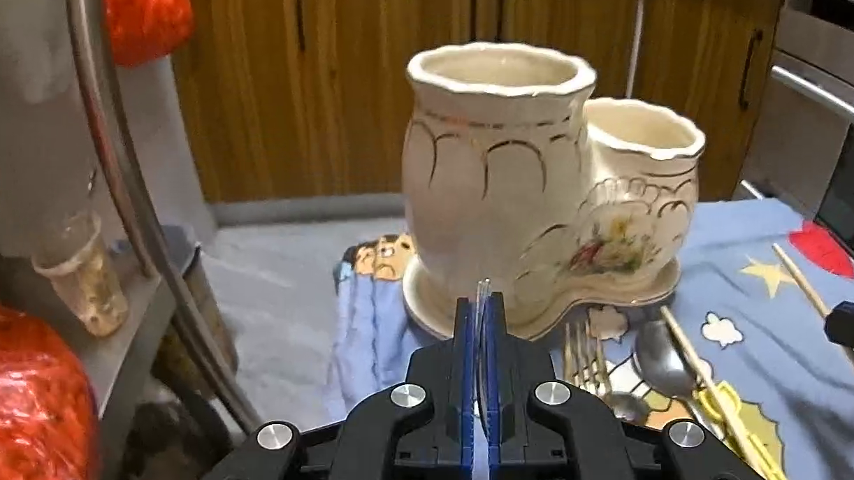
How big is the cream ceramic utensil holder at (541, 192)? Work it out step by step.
True size ≈ 13.5 cm
Edge pixels: (545, 309), (559, 52)
Size in the image = √((559 − 545)² + (309 − 52)²) = 257 px
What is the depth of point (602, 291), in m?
0.25
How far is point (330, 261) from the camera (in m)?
1.04
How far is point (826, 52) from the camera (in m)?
0.46
